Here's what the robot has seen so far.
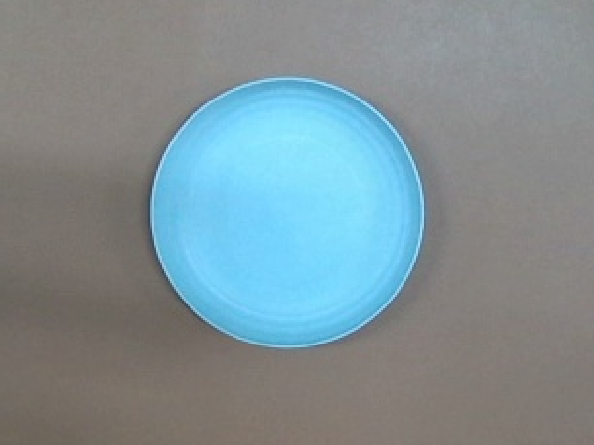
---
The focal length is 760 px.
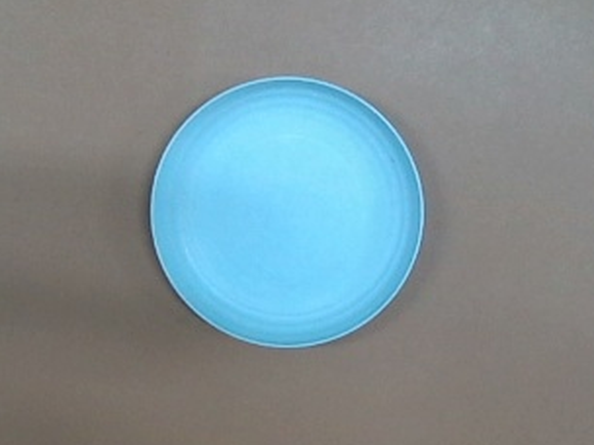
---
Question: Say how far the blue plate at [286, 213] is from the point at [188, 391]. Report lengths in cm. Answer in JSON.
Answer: {"value_cm": 16.6}

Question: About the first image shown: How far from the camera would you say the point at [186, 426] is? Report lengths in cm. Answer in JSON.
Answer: {"value_cm": 60.9}

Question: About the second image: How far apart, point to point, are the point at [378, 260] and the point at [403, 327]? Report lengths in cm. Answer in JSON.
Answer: {"value_cm": 5.9}

